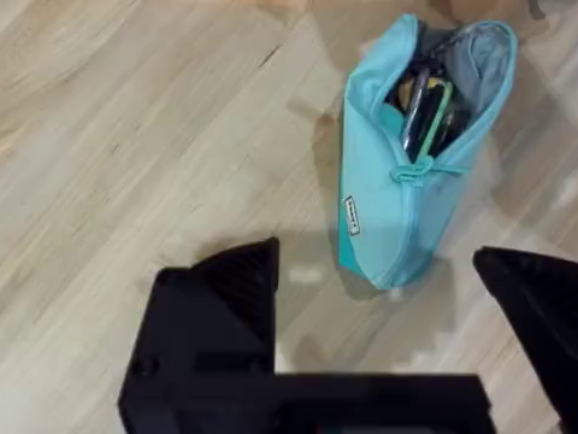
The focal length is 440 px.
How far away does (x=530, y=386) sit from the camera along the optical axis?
38.9cm

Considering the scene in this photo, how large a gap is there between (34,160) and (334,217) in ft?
0.976

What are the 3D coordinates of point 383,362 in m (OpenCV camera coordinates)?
(0.085, 0.130, 0.394)

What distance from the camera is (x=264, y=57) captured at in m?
0.436

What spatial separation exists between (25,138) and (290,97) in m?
0.265

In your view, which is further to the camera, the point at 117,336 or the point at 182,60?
the point at 182,60

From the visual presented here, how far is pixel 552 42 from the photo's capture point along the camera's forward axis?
1.417ft

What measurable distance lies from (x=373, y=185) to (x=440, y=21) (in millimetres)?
208

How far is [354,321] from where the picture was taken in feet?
1.309

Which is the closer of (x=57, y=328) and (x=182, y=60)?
(x=57, y=328)

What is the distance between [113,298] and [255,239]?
0.144 meters

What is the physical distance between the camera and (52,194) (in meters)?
0.420

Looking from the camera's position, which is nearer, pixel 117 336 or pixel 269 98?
pixel 117 336

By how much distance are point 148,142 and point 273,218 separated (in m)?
0.144

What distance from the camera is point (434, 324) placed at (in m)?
0.398

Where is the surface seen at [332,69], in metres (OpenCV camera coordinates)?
(0.043, -0.144, 0.432)

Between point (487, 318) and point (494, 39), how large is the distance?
9.39 inches

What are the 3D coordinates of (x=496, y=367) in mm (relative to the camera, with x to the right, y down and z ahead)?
(184, 133, 392)

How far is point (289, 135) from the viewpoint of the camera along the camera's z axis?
0.424 metres

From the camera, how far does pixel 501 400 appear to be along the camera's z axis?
1.273 feet

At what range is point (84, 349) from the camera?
1.311 feet
